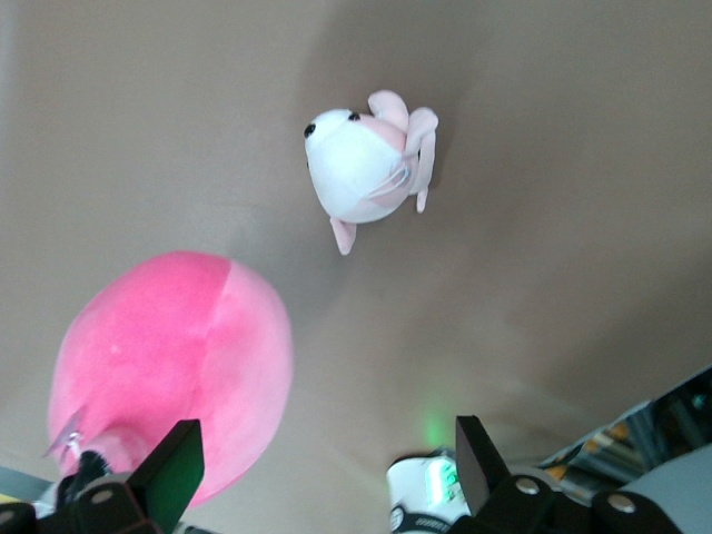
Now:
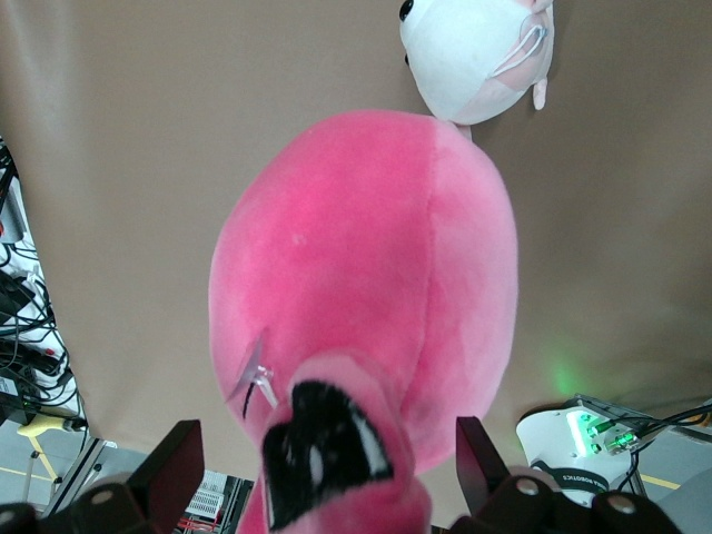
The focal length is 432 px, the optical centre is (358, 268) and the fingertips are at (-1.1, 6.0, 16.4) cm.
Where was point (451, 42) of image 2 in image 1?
[337, 166]
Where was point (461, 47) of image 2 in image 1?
[344, 171]
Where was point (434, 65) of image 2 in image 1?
[324, 178]
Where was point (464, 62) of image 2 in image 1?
[346, 183]
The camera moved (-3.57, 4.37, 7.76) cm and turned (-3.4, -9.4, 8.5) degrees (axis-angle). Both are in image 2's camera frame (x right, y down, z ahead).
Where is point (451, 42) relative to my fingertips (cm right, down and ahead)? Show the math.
Match in image 1: (337, 166)
Lens distortion: small
Without the rotation = (337, 166) rotated by (3.4, 9.4, -8.5) degrees = (391, 137)
Shift in y = 137 - 42 = 95 px
Pixels from centre = 137 - 268 = -131 px
Depth = (focal length × move down - pixels from centre × move ahead) / shift = (432 × 4.37 - (-131) × 7.76) / 95 = (1887.84 - (-1016.56)) / 95 = 2904.4 / 95 = 30.6 cm
Right of the camera ≈ 6.6 cm
Down from the camera ≈ -16.2 cm
Offset = (right, down, depth) - fingertips = (6.6, -16.2, 30.6) - (-1.1, 6.0, 16.4) = (7.7, -22.2, 14.2) cm
Between the fingers? no
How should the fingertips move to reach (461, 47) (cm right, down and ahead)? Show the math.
Match in image 1: (344, 171)
Lens distortion: small
Without the rotation = (344, 171) rotated by (3.4, 9.4, -8.5) degrees = (399, 141)
Shift in y = 141 - 47 = 94 px
Pixels from centre = 141 - 268 = -127 px
Depth = (focal length × move down - pixels from centre × move ahead) / shift = (432 × 4.37 - (-127) × 7.76) / 94 = (1887.84 - (-985.52)) / 94 = 2873.36 / 94 = 30.6 cm
Right of the camera ≈ 7.3 cm
Down from the camera ≈ -15.9 cm
Offset = (right, down, depth) - fingertips = (7.3, -15.9, 30.6) - (-1.1, 6.0, 16.4) = (8.4, -21.9, 14.2) cm
Between the fingers? no
